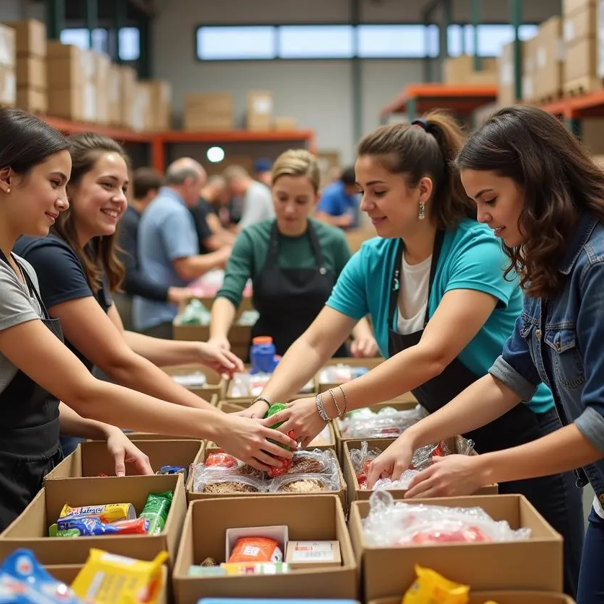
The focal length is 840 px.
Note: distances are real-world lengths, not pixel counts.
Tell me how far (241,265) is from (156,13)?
42.4 ft

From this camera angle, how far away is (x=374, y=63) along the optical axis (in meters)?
15.4

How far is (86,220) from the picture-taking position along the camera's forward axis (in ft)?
8.34

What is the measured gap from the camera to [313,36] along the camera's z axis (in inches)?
605

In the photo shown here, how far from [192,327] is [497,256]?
6.94 ft

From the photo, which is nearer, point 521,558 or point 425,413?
point 521,558

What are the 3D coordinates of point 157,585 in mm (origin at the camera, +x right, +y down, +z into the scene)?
(-236, 463, 1369)

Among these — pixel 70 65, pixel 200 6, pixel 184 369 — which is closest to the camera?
pixel 184 369

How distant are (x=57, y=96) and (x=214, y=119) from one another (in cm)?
605

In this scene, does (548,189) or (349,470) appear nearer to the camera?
(548,189)

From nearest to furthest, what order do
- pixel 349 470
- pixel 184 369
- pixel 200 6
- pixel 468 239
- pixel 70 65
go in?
pixel 349 470
pixel 468 239
pixel 184 369
pixel 70 65
pixel 200 6

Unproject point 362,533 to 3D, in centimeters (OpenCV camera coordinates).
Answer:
(11, 42, 151)

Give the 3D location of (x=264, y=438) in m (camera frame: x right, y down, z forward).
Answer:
(-0.09, 0.32, 1.96)

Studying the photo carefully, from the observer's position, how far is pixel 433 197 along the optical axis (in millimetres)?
2384

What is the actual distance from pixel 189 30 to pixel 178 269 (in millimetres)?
10997

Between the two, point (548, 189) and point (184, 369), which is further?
point (184, 369)

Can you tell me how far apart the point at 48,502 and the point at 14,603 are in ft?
2.34

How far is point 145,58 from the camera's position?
15.1m

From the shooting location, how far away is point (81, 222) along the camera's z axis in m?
2.55

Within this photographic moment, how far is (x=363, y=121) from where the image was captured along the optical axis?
1545 centimetres

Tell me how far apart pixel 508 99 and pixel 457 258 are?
21.0 ft

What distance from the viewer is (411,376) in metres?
2.19

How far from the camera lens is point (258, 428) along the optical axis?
1.96 metres
